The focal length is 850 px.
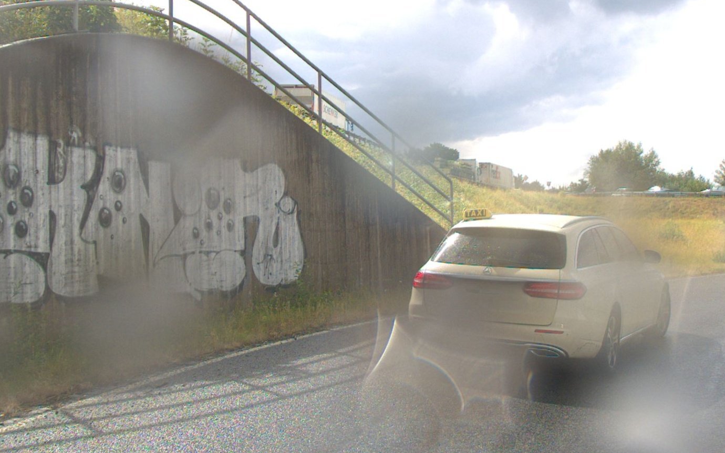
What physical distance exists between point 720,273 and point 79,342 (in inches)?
626

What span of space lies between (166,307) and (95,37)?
349 centimetres

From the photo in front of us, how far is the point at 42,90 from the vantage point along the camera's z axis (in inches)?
382

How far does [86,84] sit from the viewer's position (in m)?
10.4

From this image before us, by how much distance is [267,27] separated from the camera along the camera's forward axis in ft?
46.0

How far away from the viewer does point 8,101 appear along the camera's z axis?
9.21 meters

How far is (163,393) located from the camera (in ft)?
22.5

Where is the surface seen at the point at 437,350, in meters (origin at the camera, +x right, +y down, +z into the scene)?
(0.68, 1.06, 7.67)

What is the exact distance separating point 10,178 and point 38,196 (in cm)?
44

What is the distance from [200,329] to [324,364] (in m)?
3.06

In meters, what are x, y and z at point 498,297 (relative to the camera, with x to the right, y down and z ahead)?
(1.20, 0.59, 7.48)

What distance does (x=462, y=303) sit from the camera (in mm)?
7612

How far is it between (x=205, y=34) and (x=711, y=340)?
8.12 m

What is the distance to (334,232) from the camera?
14.9 meters

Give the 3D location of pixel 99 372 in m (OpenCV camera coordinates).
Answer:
(-2.26, 1.20, 7.31)

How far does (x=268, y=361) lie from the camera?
27.5 ft

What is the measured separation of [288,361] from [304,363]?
0.81 feet

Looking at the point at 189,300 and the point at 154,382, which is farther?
the point at 189,300

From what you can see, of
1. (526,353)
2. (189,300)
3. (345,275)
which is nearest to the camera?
(526,353)

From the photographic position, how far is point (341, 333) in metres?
10.4

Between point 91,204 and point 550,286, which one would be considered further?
point 91,204

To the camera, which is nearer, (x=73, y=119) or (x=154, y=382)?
(x=154, y=382)

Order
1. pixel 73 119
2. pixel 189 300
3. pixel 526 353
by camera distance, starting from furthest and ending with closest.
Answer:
pixel 189 300 → pixel 73 119 → pixel 526 353
